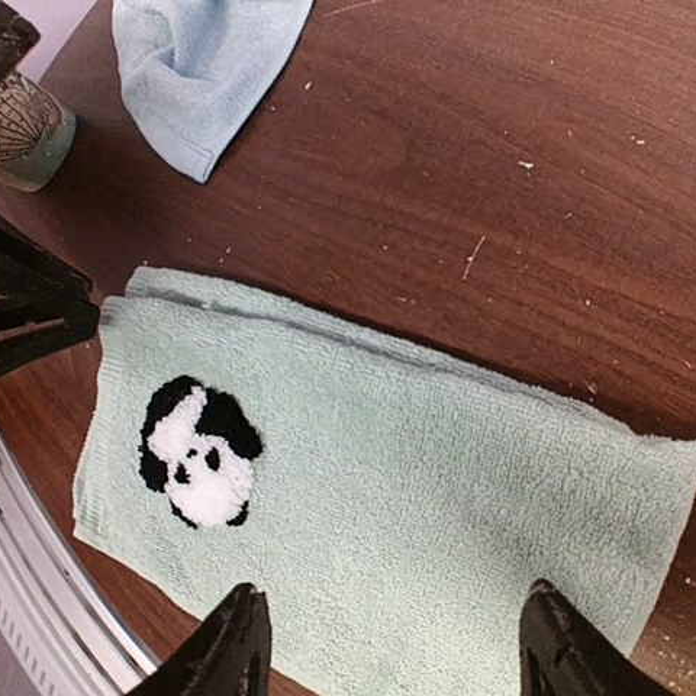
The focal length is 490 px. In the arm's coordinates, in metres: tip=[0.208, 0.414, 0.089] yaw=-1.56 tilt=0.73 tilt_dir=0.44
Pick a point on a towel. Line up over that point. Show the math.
Towel: pixel (408, 485)
Going straight down, the gripper lands at: (461, 551)
Gap right in the image ≈ -0.018 m
Gap up in the image ≈ 0.023 m
Image right, in the arm's axes = (cos(yaw), sin(yaw)) = (cos(-1.56), sin(-1.56)) = (0.011, -1.000)
Image up, in the arm's axes = (-sin(yaw), cos(yaw)) = (1.000, 0.011)
Move = gap right × image right + gap up × image up = -0.018 × (0.011, -1.000) + 0.023 × (1.000, 0.011) = (0.023, 0.018) m
Goal = tip + move = (0.208, 0.414) + (0.023, 0.018) = (0.231, 0.432) m
Length of the move = √(0.023² + 0.018²) = 0.029 m
Already lined up (within 0.02 m)? 0.029 ≥ 0.02, so no
